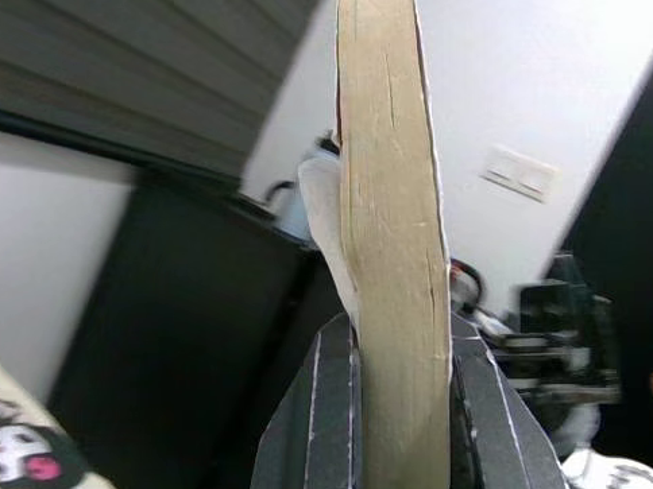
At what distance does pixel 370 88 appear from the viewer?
0.103m

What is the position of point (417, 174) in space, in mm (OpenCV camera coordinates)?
(16, -12, 94)

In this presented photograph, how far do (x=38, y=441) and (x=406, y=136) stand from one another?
0.766 m

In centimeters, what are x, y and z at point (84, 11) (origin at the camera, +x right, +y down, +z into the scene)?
(-39.9, -38.6, 93.1)

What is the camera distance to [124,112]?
1087 millimetres

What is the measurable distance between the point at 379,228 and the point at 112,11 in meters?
1.030

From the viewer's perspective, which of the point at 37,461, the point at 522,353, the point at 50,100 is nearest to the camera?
the point at 522,353

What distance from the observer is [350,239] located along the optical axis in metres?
0.092

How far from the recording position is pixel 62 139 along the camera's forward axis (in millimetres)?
996

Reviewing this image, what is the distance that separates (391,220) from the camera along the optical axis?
91 mm

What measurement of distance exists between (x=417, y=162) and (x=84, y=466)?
2.495 feet

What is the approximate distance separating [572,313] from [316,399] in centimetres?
23.3

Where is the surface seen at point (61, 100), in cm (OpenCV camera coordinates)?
(-45.9, -25.1, 97.7)

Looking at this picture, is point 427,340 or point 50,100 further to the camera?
point 50,100

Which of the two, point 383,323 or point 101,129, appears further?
point 101,129

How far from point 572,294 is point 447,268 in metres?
0.207

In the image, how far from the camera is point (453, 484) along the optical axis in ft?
0.241

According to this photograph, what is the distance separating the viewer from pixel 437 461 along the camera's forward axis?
0.077 m

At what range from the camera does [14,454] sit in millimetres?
685

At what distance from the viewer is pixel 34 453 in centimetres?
68.3

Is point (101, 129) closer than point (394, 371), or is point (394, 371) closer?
point (394, 371)

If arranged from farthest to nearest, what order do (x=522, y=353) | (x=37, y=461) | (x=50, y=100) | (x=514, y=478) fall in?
(x=50, y=100) → (x=37, y=461) → (x=522, y=353) → (x=514, y=478)
